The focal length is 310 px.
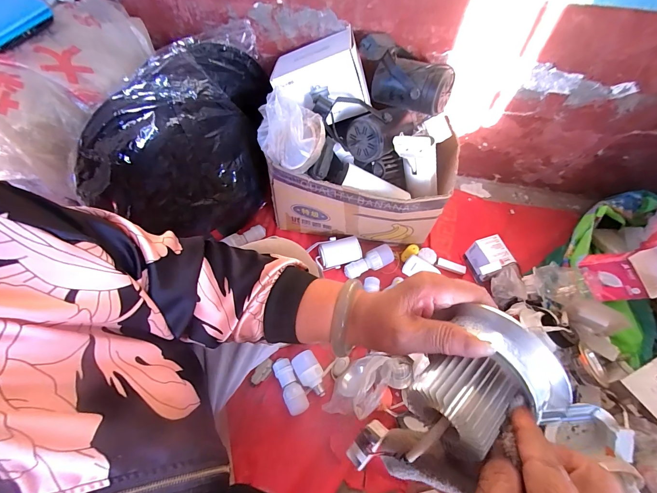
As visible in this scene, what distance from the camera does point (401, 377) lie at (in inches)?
28.56

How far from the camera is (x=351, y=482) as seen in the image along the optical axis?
66.0 centimetres

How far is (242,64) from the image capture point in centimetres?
77.0

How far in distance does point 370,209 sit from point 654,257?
0.632 metres

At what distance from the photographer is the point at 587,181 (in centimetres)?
96.1

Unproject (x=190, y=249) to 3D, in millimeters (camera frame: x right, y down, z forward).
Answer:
(-141, 3, 315)

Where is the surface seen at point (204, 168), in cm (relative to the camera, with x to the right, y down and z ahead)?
(-32.6, -20.5, 80.6)

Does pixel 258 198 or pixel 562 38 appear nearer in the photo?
pixel 562 38

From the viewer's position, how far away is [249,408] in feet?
2.400

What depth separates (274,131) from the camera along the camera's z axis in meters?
0.660

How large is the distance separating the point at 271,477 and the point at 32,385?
2.130ft

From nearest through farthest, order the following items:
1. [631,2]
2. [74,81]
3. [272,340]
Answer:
[272,340] → [631,2] → [74,81]

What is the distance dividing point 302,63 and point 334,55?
8.1cm

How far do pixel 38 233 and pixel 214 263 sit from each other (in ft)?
0.490

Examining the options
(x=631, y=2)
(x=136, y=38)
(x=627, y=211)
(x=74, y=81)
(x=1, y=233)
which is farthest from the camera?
(x=627, y=211)

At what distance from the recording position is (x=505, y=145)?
909 millimetres

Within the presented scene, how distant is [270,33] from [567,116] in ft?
2.585

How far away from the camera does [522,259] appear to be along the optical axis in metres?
0.956

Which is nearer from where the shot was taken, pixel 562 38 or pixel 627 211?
pixel 562 38

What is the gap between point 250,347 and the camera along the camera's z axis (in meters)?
0.416

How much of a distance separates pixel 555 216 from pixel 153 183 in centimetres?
118.4

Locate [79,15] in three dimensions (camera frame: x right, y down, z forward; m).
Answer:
(-0.595, -0.551, 0.736)

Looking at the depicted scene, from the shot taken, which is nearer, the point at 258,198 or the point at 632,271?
the point at 632,271
